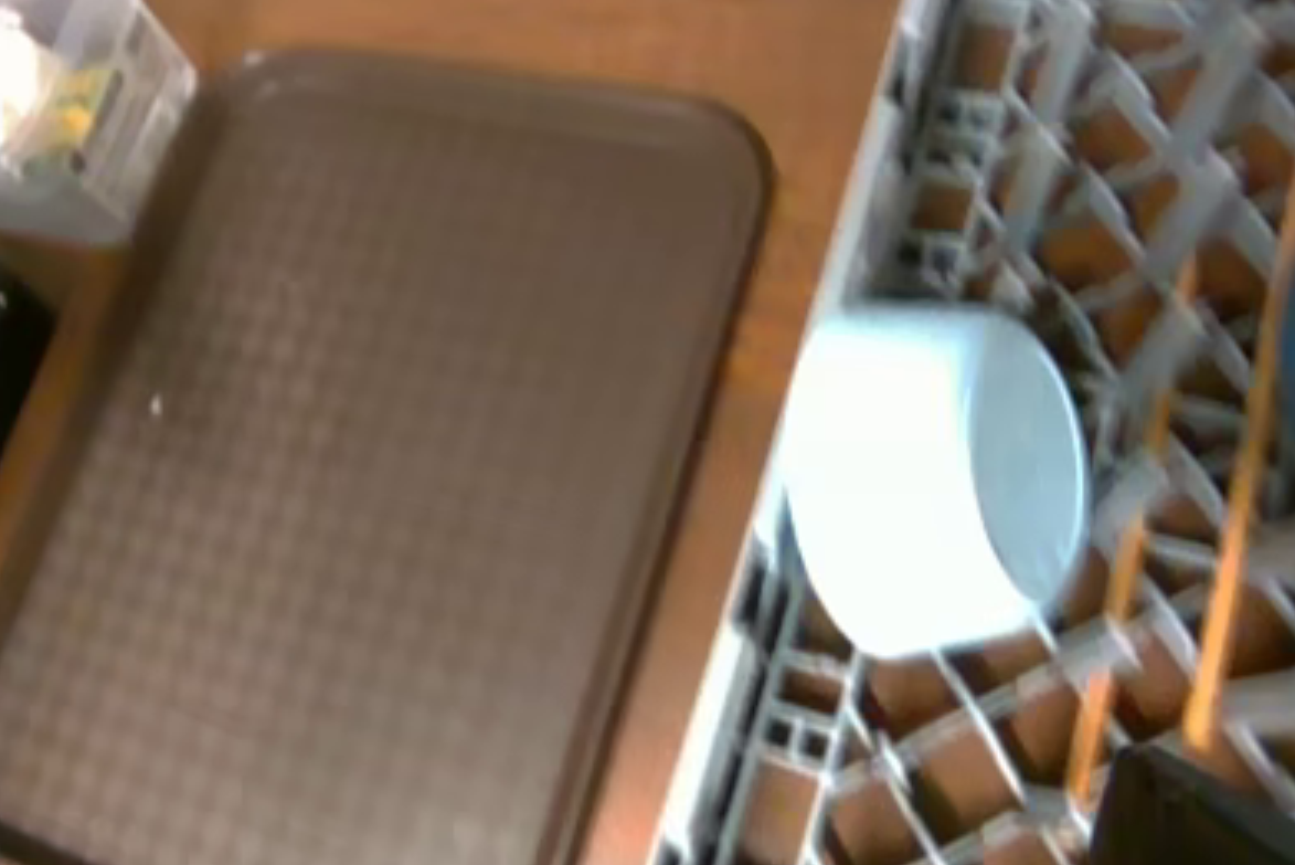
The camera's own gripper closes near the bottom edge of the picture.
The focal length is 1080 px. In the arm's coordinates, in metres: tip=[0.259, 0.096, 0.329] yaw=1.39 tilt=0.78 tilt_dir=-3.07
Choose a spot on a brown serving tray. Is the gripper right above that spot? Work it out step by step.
Brown serving tray: at (319, 634)
Going straight down, the gripper lands at: (770, 815)
Gap right in the picture ≈ -0.188 m
Gap up in the picture ≈ 0.072 m
Picture right, in the arm's axes = (cos(yaw), sin(yaw)) = (cos(1.39), sin(1.39)) = (0.180, 0.984)
Picture up, in the arm's axes = (-sin(yaw), cos(yaw)) = (-0.984, 0.180)
Move = gap right × picture right + gap up × picture up = -0.188 × (0.180, 0.984) + 0.072 × (-0.984, 0.180) = (-0.105, -0.172) m
New position = tip + move = (0.259, 0.096) + (-0.105, -0.172) = (0.154, -0.076) m
Distance to move = √((-0.105)² + (-0.172)²) = 0.202 m
Lined up (within 0.02 m)? 0.202 ≥ 0.02, so no
